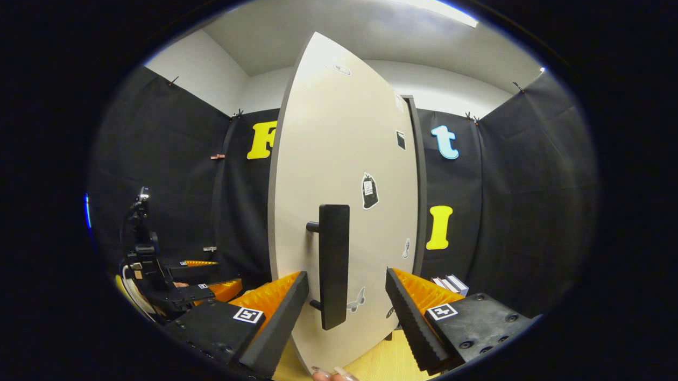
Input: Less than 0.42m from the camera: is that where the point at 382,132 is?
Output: Yes.
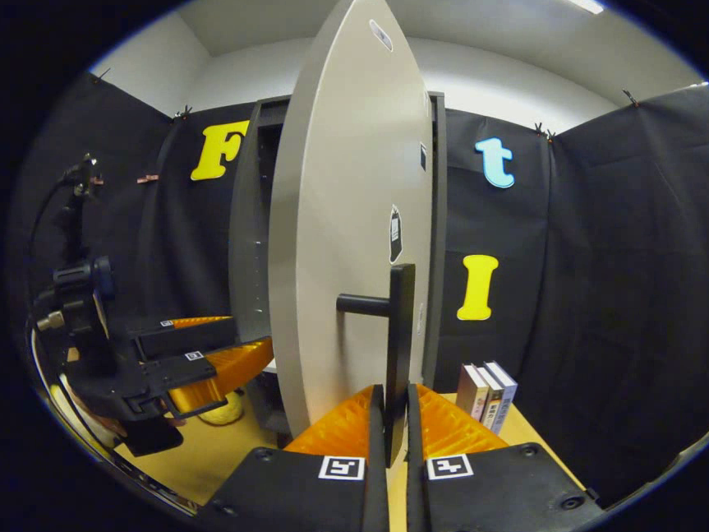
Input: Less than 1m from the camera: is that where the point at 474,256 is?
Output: Yes.
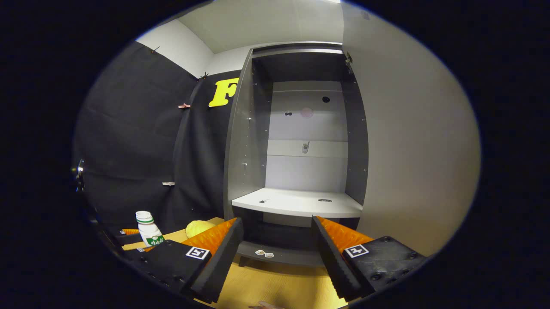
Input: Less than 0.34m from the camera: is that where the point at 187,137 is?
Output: No.
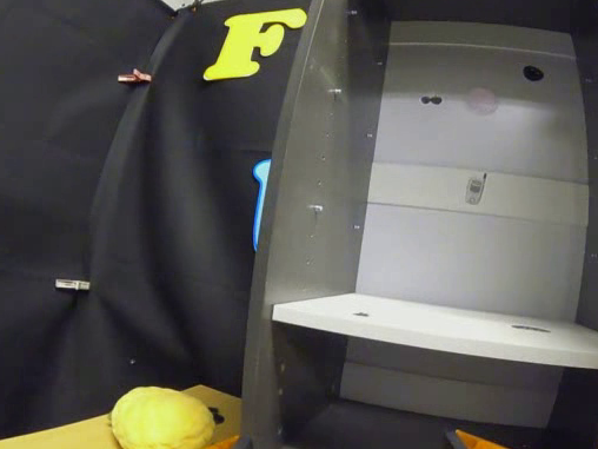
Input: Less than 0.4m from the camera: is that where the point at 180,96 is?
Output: No.
